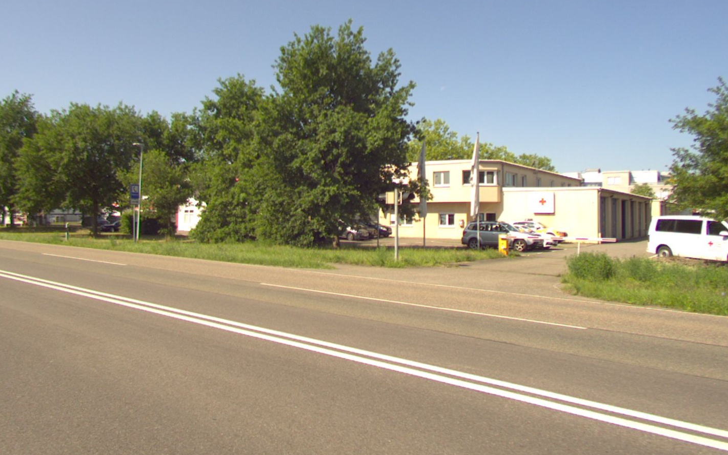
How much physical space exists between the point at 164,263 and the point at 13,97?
49.9 meters

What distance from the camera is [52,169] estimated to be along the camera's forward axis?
3605 cm

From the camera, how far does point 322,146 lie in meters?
22.1

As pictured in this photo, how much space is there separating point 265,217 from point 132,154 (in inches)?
633

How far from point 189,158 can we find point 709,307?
142 feet

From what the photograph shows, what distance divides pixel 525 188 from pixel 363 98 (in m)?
28.0

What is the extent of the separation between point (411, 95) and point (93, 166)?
25.9 m

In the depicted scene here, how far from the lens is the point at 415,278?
13603 mm

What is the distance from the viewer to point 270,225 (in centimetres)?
2895

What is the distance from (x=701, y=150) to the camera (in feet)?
59.9

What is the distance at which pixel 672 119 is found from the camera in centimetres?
1738

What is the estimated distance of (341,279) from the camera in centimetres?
1250

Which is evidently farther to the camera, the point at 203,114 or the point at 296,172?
the point at 203,114

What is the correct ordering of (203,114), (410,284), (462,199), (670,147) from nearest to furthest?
(410,284)
(670,147)
(203,114)
(462,199)

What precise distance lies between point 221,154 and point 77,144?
34.4 ft

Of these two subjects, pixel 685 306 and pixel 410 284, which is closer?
pixel 685 306

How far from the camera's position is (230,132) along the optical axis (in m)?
31.7

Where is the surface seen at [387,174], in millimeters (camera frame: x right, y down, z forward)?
(1229, -2712, 26964)

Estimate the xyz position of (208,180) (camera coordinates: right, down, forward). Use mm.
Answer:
(-11250, -3273, 36125)

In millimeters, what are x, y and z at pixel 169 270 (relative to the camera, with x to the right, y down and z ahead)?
(-5333, 1137, 13744)

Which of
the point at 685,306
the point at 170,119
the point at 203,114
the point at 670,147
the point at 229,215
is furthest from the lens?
the point at 170,119

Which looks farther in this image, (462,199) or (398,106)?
(462,199)

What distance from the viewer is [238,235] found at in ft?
97.0
